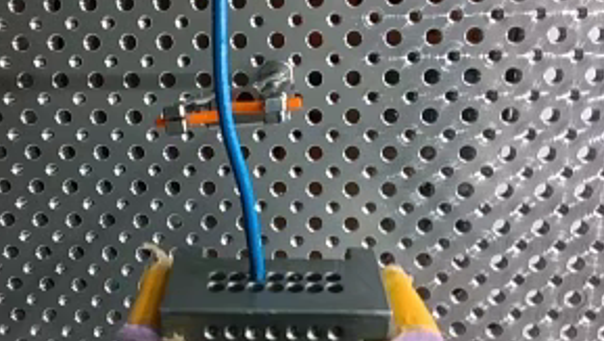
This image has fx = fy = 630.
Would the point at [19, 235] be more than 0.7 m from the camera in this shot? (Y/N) N
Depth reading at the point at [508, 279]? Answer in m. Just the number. 0.342
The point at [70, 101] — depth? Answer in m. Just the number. 0.338
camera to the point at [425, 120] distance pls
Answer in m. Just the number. 0.333
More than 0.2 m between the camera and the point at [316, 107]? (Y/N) Y
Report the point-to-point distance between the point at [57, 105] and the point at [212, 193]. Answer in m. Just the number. 0.097
